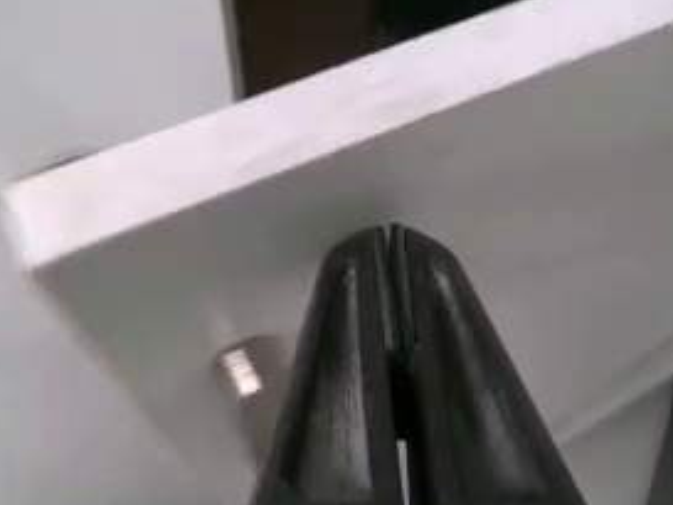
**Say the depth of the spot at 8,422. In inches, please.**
38.8 in

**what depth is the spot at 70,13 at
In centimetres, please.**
45.1 cm

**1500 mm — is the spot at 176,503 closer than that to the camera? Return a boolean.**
true

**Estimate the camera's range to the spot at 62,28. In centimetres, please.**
46.8 cm

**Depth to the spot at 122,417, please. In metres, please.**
0.987 m

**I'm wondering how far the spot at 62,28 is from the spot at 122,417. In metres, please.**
0.625 m

